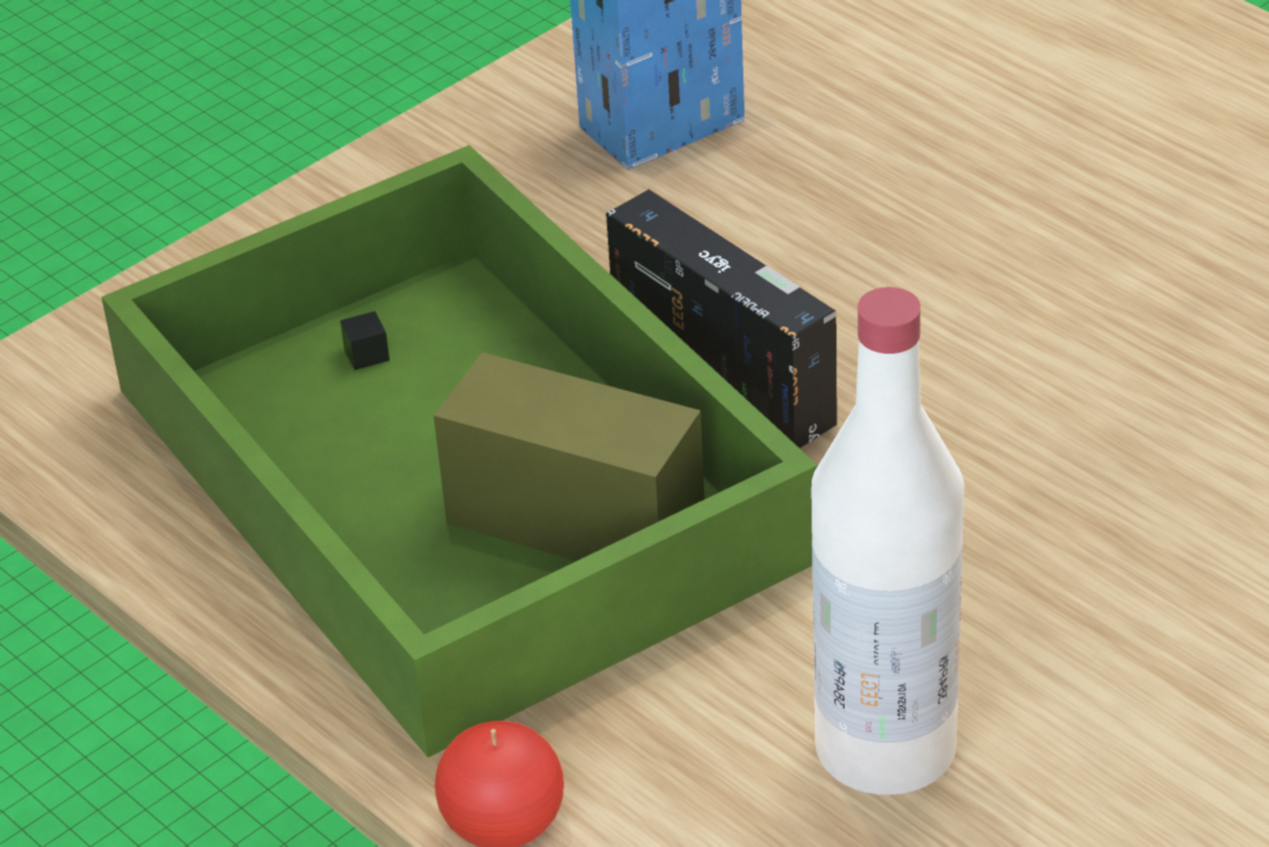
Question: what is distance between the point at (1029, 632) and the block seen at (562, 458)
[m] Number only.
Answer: 0.28

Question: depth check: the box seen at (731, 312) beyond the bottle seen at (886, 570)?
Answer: yes

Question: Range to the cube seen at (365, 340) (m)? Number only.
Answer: 1.90

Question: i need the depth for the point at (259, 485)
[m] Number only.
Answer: 1.74

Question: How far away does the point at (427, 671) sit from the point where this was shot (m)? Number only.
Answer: 1.63

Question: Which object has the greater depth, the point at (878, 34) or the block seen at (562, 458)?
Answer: point at (878, 34)

